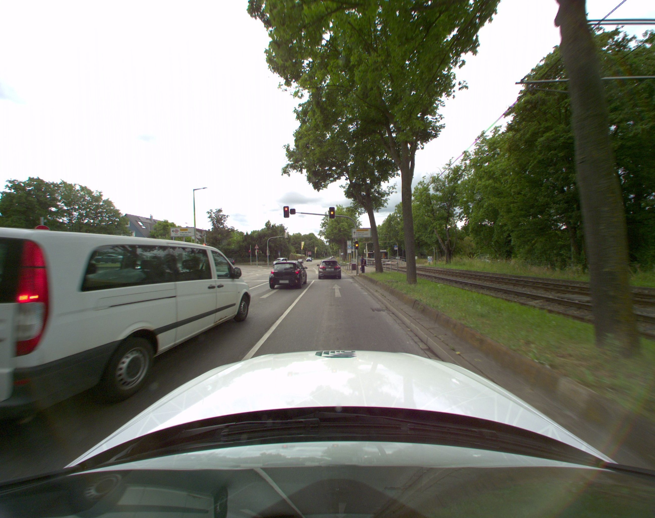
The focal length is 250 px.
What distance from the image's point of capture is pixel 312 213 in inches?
914

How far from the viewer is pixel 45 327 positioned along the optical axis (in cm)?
201

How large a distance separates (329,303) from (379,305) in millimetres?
1671

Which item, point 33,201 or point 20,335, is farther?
point 33,201

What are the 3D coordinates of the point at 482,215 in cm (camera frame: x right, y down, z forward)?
(1705, -469, 2779)

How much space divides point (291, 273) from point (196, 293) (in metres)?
8.59

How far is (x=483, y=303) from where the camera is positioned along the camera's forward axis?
20.0ft

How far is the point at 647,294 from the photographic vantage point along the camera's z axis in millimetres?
8594

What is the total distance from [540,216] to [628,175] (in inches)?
225

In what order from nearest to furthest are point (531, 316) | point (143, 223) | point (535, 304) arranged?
1. point (531, 316)
2. point (535, 304)
3. point (143, 223)

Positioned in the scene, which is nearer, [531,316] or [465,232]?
[531,316]

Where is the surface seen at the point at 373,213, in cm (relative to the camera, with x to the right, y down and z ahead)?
(304, -319, 1782)

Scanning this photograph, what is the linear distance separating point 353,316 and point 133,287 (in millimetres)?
4741

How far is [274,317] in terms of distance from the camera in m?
6.53

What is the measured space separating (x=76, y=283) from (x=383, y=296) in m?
7.96

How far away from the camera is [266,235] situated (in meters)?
60.4

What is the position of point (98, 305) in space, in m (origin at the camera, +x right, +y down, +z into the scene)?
(-2.32, 0.47, 2.44)

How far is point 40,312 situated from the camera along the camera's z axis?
2.02m

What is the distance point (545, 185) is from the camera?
15079 mm

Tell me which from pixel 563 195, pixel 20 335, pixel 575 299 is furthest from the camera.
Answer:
pixel 563 195

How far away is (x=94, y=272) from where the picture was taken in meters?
2.41

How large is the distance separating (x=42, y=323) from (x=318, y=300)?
23.8ft

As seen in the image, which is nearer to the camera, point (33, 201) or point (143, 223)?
point (33, 201)
